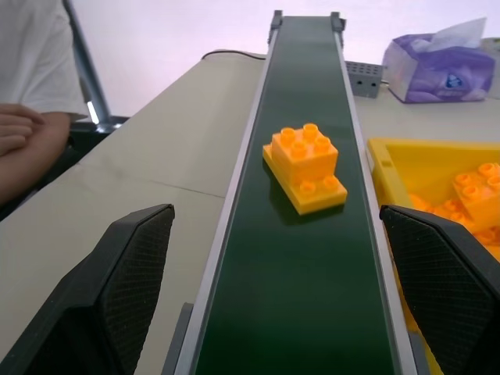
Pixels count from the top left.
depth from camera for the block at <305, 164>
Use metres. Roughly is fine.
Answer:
Its depth is about 0.18 m.
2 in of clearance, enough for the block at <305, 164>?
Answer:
yes
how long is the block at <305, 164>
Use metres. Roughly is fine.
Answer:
0.06 m or so.
